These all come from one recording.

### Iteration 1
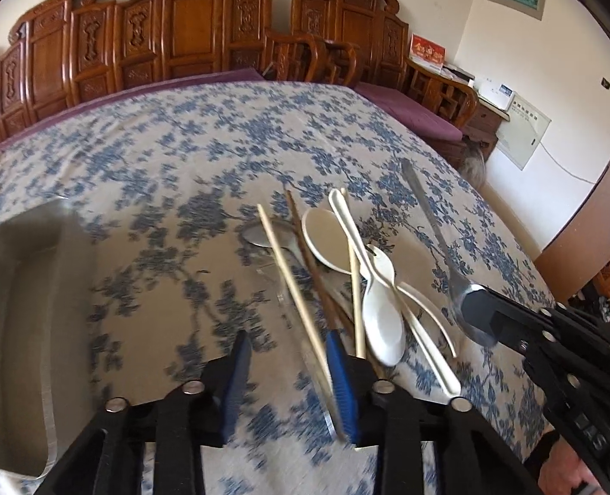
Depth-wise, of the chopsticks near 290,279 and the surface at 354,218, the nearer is the chopsticks near 290,279.

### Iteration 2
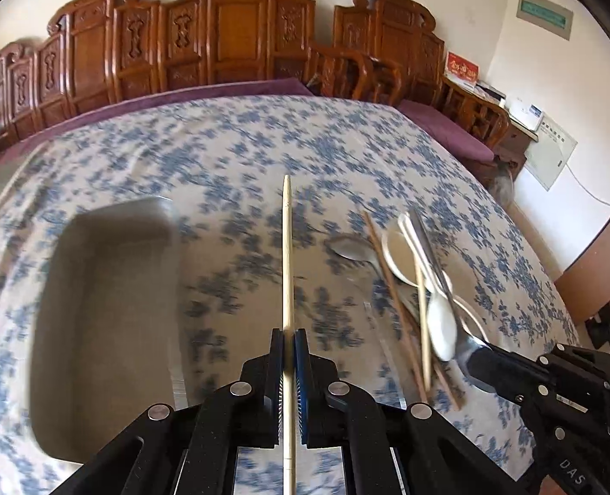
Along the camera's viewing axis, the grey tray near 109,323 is 17.4cm out.
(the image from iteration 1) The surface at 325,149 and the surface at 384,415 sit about 34.2cm from each other.

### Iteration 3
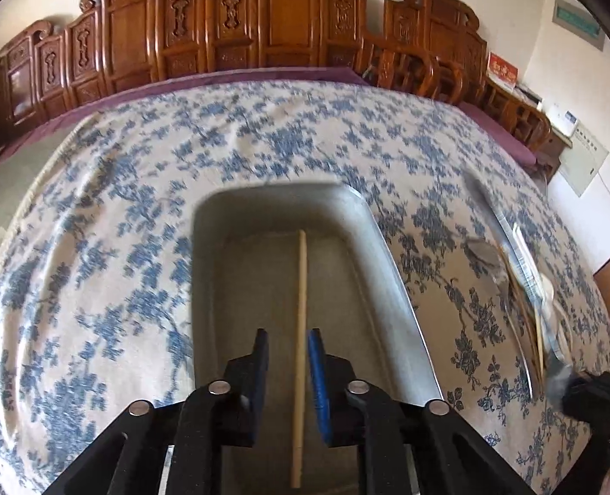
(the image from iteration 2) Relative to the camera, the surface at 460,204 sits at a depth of 37.7cm.

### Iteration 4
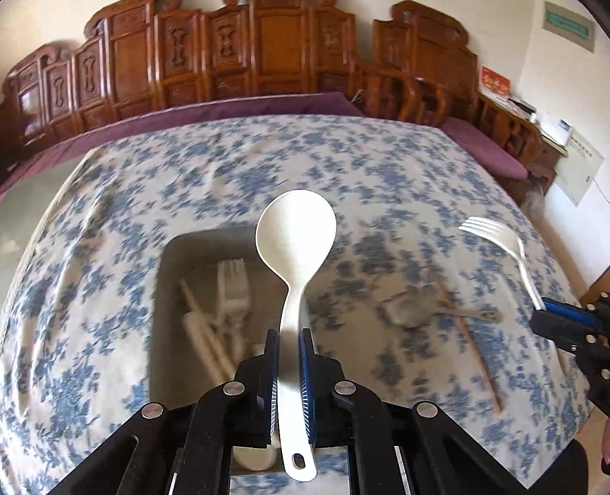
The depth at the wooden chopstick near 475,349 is 23.4cm.
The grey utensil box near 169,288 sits 22.2cm from the camera.

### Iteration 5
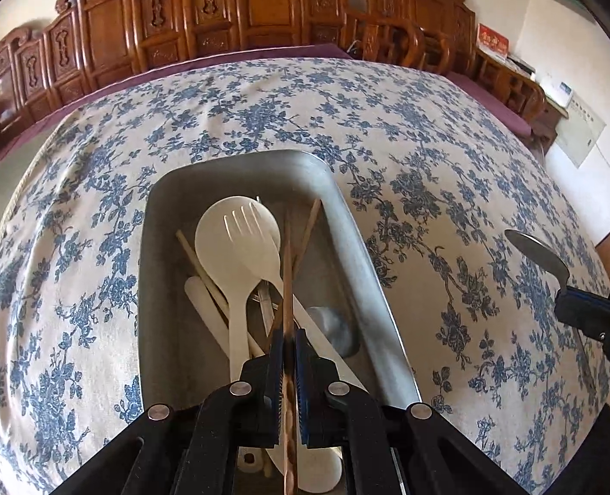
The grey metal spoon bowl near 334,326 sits 16.5cm from the camera.
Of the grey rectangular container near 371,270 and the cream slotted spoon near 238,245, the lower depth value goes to the grey rectangular container.
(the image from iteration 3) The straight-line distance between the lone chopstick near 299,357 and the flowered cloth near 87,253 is 22.2cm.
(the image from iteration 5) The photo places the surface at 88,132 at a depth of 30.4cm.
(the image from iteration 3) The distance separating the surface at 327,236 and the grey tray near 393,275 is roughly 8.7cm.
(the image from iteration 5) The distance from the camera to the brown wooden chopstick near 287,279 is 15.1cm.
